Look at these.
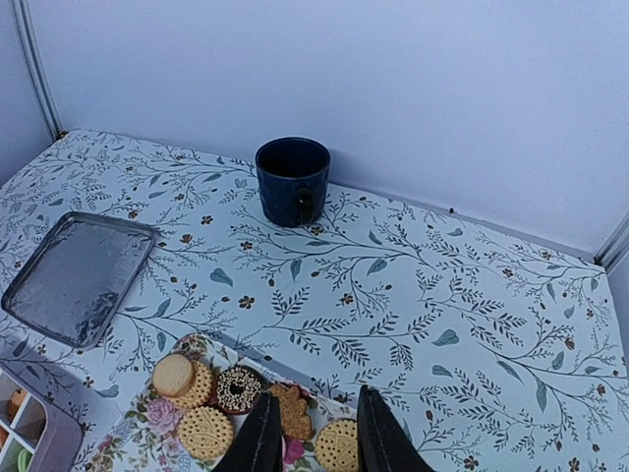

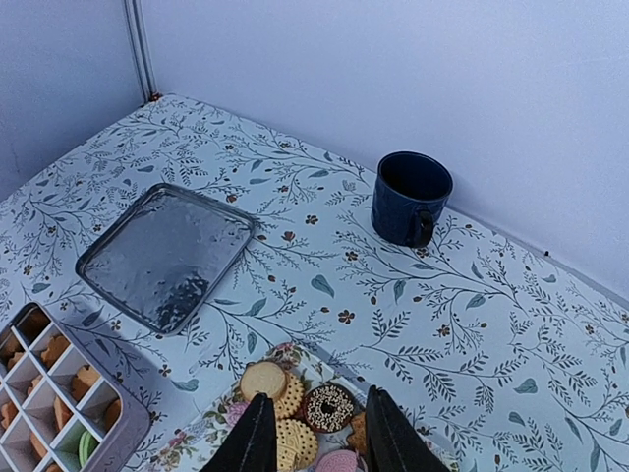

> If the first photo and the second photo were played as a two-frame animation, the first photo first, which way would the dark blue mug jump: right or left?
right
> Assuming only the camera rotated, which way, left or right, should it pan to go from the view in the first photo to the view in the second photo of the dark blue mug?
left
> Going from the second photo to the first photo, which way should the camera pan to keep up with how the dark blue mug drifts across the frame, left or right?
left
